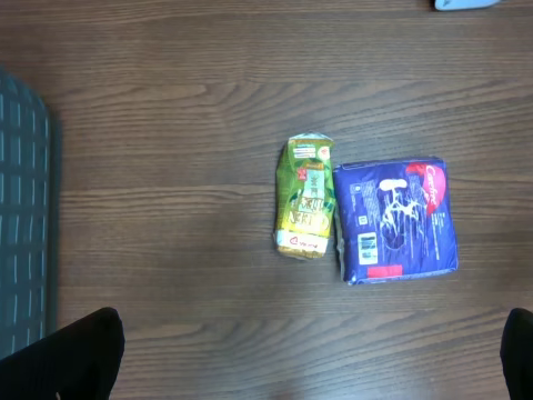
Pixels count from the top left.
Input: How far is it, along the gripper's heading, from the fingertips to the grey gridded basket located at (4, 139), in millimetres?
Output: 248
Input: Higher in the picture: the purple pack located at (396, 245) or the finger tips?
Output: the purple pack located at (396, 245)
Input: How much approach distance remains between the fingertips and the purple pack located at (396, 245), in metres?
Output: 0.248
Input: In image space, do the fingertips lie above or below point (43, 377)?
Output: above
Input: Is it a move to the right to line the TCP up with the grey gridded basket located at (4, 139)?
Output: no
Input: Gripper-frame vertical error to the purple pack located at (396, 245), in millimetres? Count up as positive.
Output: -135
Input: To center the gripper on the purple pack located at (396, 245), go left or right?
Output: right
